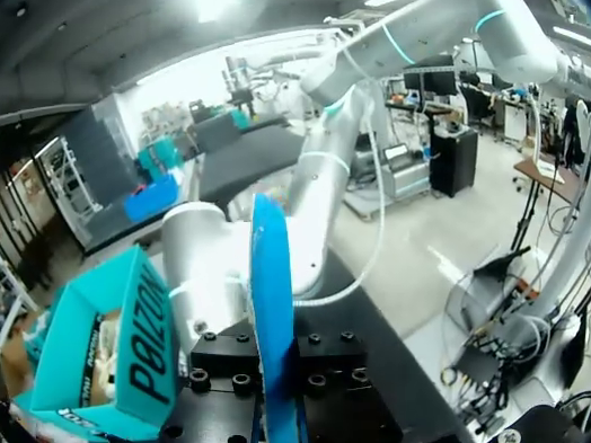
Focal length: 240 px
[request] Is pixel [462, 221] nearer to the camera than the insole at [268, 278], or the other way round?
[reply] the insole at [268, 278]
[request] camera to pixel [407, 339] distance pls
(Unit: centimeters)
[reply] about 91.6 centimeters
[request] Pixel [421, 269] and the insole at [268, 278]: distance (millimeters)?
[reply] about 1465 millimeters
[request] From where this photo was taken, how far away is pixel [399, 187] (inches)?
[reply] about 69.8 inches
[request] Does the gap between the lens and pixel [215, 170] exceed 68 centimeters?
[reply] yes
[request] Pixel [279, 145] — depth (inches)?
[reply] about 57.2 inches
